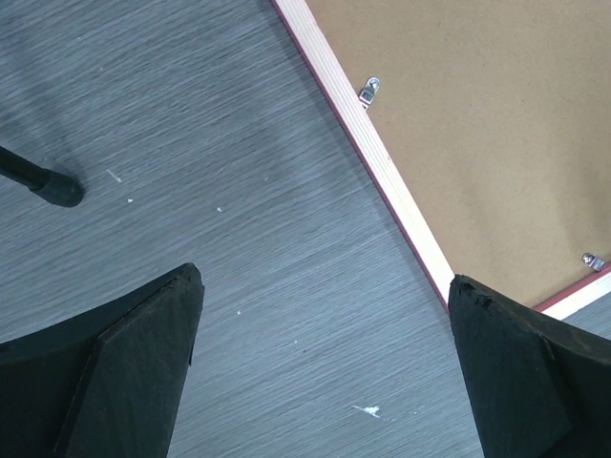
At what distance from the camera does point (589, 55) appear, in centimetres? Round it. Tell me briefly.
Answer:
25cm from the camera.
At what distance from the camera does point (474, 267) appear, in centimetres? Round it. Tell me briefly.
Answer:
28cm from the camera.
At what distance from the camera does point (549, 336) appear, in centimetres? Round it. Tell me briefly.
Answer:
8cm from the camera.
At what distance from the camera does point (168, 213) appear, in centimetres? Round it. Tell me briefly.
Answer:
27cm from the camera.
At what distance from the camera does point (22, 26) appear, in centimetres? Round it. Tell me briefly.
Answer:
25cm from the camera.
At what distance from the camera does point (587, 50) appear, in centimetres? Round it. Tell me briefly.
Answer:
25cm from the camera.
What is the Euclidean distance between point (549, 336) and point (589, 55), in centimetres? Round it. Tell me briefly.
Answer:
~25cm
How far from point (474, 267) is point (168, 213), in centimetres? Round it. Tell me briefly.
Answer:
Roughly 21cm.
